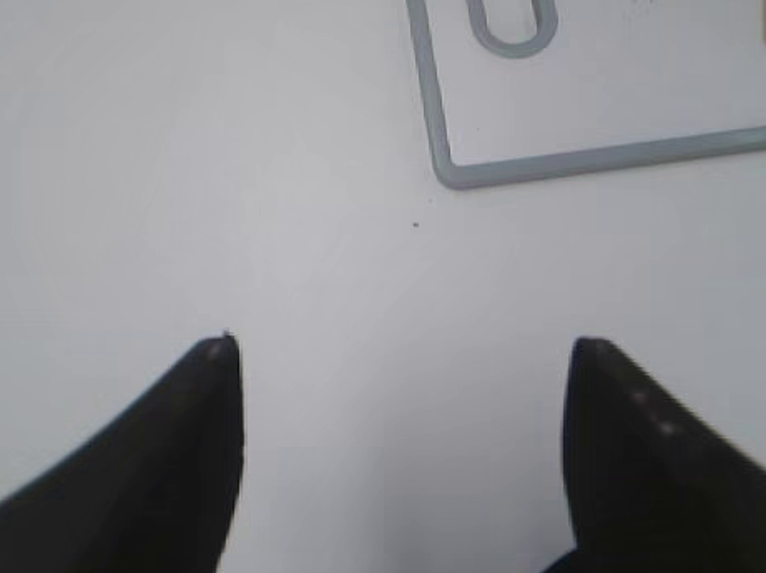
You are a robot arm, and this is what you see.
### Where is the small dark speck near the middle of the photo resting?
On the pale surface

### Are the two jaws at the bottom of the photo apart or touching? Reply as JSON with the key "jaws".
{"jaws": "apart"}

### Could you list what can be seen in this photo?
Two dark, blurry gripper fingers, a pale surface with a few small dark specks, and part of a white, grey-edged item with a rounded grey-rimmed slot.

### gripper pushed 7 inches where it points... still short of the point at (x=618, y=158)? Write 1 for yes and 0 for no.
1

